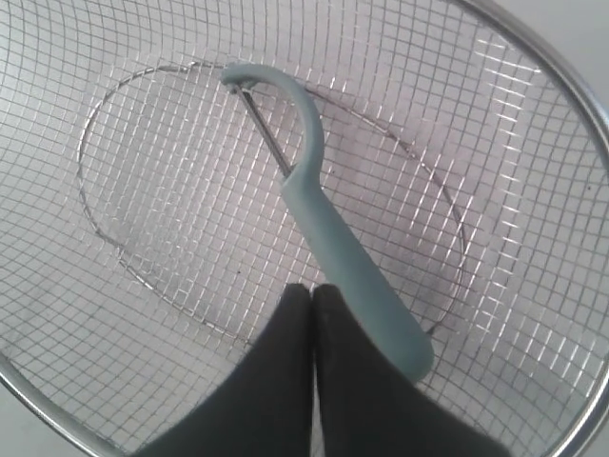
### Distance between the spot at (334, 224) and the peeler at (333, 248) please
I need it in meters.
approx. 0.011 m

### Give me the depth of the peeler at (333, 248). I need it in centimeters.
approx. 19.0 cm

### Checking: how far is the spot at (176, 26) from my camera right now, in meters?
approx. 0.238 m

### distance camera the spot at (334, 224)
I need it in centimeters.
approx. 19.4 cm

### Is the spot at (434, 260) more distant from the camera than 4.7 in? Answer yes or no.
yes

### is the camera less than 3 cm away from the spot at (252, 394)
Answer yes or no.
no

